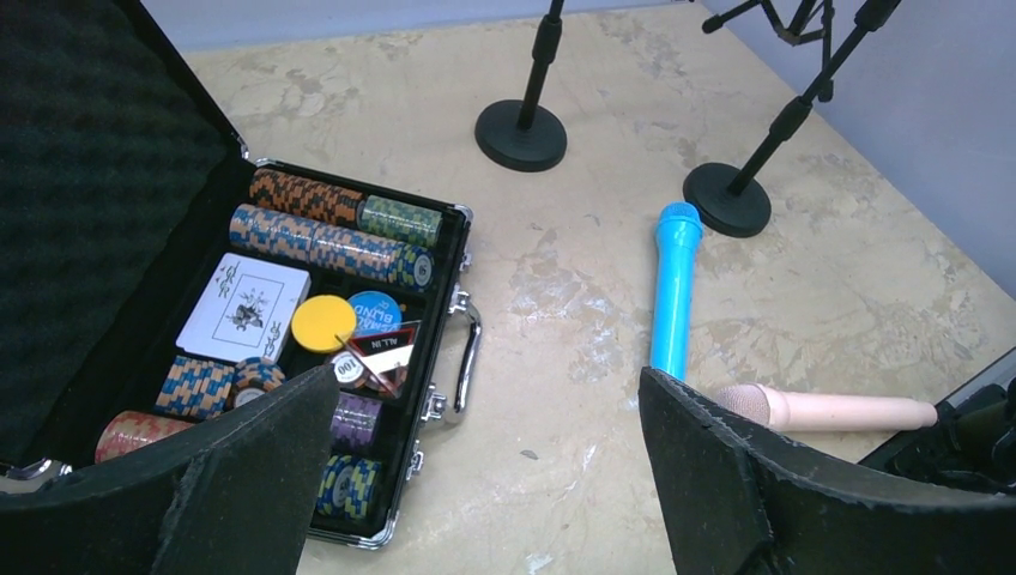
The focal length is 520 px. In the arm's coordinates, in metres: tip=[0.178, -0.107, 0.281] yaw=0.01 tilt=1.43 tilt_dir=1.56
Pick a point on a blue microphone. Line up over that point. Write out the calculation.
Blue microphone: at (678, 228)
Going straight down, the gripper lands at: (430, 531)
Offset right in the image ≈ 0.225 m
Offset up in the image ≈ 0.287 m
Image right, in the arm's axes = (cos(yaw), sin(yaw)) = (cos(0.01), sin(0.01)) = (1.000, 0.010)
Image up, in the arm's axes = (-sin(yaw), cos(yaw)) = (-0.010, 1.000)
Move = offset right · image right + offset up · image up = 0.225 · (1.000, 0.010) + 0.287 · (-0.010, 1.000) = (0.222, 0.289) m
New position = tip + move = (0.178, -0.107) + (0.222, 0.289) = (0.400, 0.182) m
Length of the move = √(0.222² + 0.289²) = 0.364 m
Lined up before the move (within 0.02 m)? 0.364 ≥ 0.02, so no
